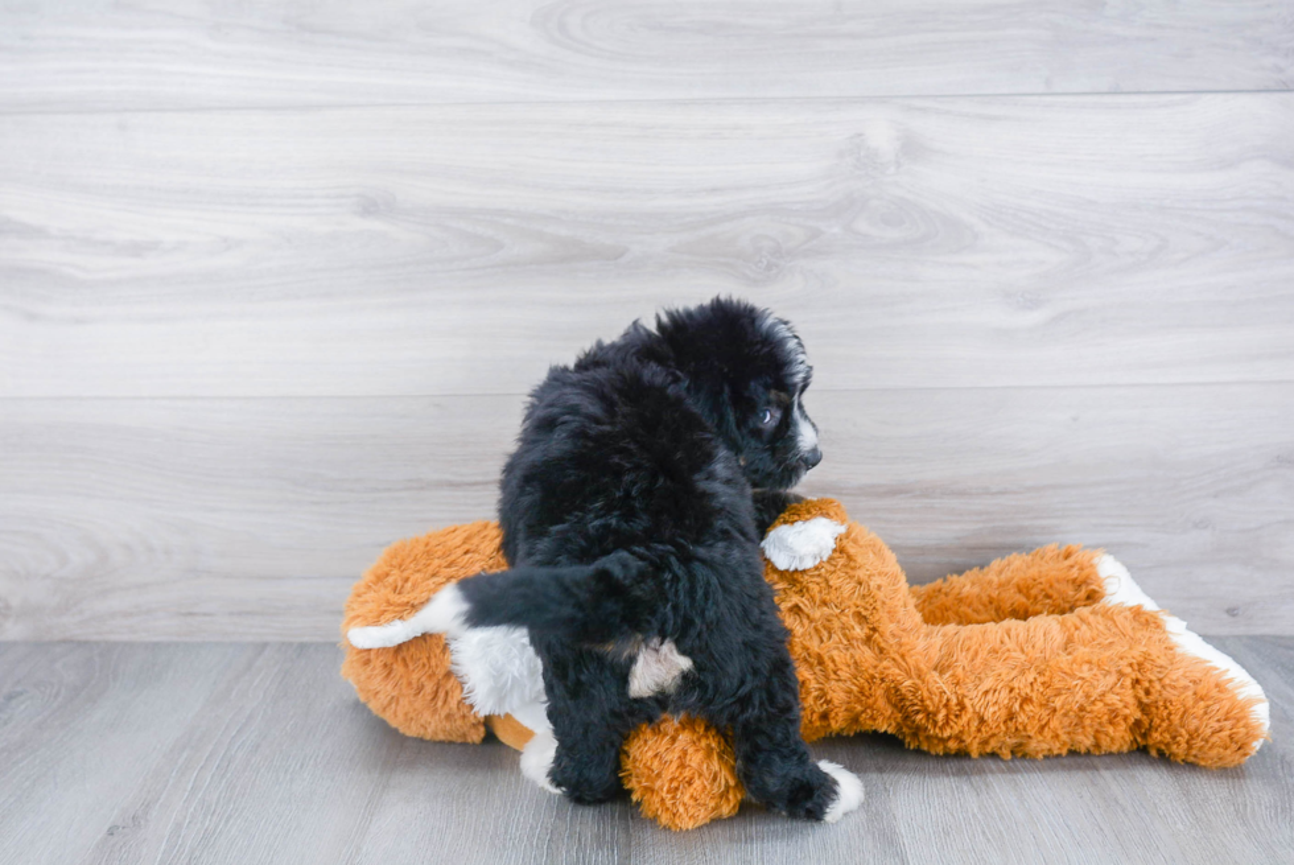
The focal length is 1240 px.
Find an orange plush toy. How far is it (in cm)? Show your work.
Location: (851, 664)
Endpoints: (349, 651), (1260, 691)
Size in pixels = sqrt((1260 - 349)^2 + (691 - 651)^2) = 912 px
True size ≈ 58.3 cm
Distance from the camera = focal length * true size / size in pixels = 1240 * 58.3 / 912 = 79.3 cm
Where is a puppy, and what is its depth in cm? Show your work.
Location: (647, 556)
Endpoints: (615, 794), (683, 311)
Size in pixels = sqrt((683 - 615)^2 + (794 - 311)^2) = 488 px
True size ≈ 27.4 cm
Distance from the camera = focal length * true size / size in pixels = 1240 * 27.4 / 488 = 69.6 cm
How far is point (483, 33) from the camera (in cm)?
88.9
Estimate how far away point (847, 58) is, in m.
0.881
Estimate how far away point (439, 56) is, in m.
0.892
